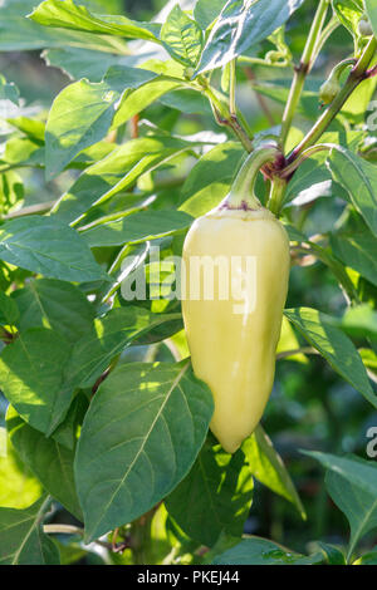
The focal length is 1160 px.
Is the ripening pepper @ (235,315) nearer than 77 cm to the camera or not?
yep
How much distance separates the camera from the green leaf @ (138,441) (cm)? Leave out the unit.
52.7
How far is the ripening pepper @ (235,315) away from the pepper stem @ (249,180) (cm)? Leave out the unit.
6.4
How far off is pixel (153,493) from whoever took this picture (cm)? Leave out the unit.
50.8
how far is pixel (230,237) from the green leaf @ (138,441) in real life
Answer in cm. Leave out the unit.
10.2
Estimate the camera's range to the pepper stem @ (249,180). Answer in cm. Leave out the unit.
53.5
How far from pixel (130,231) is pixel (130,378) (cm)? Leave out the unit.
7.0
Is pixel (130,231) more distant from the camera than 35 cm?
yep
